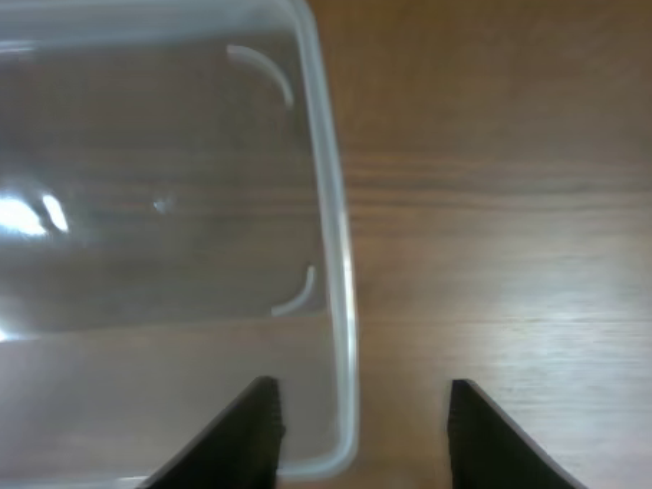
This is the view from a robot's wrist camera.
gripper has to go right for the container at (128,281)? no
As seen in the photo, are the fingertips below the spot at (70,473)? no
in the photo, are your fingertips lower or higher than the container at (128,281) lower
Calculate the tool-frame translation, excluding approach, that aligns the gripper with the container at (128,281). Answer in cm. left by 13.4 cm, down by 6.8 cm
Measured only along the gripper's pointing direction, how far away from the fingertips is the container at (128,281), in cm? 15.8 cm
